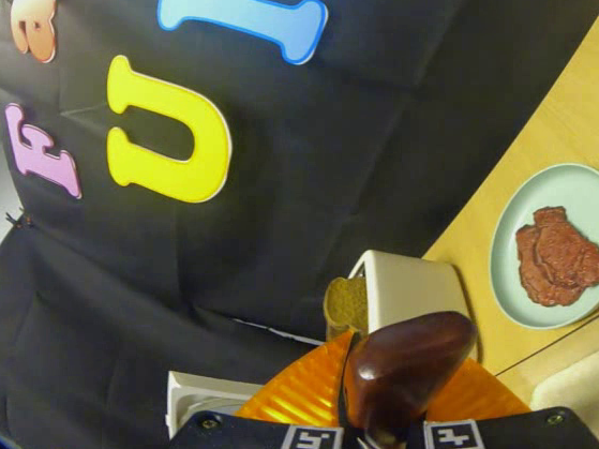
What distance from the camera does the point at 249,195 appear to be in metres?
0.627

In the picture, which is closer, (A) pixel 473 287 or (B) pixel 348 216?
(A) pixel 473 287

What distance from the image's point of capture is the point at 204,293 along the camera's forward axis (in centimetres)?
86.6

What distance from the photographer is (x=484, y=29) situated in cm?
32.5

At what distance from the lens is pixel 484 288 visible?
0.429 m

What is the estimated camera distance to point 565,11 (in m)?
0.258

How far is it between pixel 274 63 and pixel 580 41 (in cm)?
44.3

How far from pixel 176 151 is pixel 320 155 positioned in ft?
0.917

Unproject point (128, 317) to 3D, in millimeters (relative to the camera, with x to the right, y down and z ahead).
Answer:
(-585, 359, 1012)

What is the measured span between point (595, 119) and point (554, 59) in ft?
0.430

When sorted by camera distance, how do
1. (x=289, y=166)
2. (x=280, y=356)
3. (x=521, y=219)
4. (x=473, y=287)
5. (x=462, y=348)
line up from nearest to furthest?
(x=462, y=348) < (x=521, y=219) < (x=473, y=287) < (x=289, y=166) < (x=280, y=356)

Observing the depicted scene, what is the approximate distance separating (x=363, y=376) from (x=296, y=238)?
592mm

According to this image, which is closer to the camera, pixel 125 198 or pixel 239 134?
pixel 239 134

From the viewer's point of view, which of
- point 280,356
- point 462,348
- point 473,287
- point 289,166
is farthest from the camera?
point 280,356

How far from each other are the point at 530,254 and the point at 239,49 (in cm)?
49.9

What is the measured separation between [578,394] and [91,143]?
37.03 inches

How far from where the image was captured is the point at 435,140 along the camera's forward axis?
18.23 inches

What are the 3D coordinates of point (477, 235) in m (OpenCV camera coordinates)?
(0.272, 0.024, 0.481)

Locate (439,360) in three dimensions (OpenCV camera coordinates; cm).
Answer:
(3.0, 3.7, 6.9)

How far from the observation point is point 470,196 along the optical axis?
0.526 meters

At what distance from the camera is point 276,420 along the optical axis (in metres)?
0.085

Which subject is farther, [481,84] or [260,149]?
[260,149]

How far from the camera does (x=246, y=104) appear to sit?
19.76 inches
